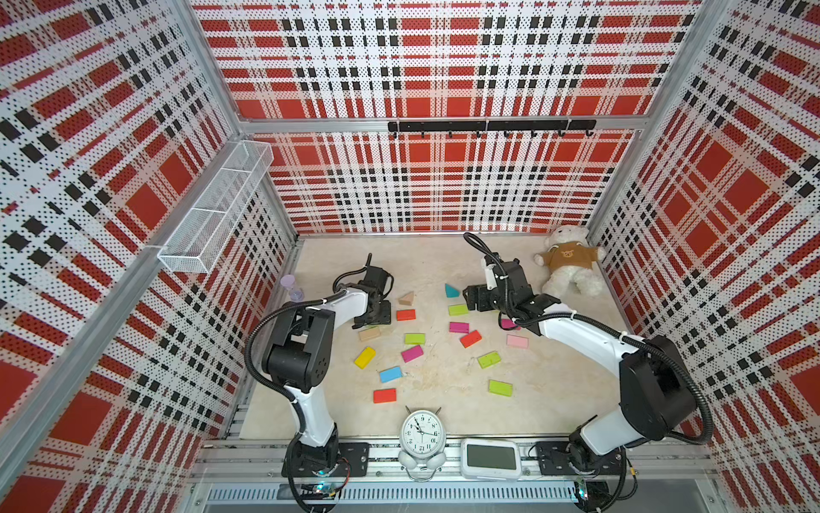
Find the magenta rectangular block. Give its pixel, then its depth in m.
(409, 355), 0.919 m
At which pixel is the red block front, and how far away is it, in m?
(384, 396), 0.848 m
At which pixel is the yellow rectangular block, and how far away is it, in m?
(368, 354), 0.916 m
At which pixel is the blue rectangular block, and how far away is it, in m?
(393, 373), 0.884 m
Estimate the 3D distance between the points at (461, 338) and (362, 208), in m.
0.617
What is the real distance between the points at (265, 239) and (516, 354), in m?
0.923
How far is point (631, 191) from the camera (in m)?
1.028
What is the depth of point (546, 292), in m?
1.013
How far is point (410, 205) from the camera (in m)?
1.193
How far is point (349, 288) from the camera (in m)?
0.729
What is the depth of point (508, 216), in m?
1.251
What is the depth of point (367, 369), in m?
0.896
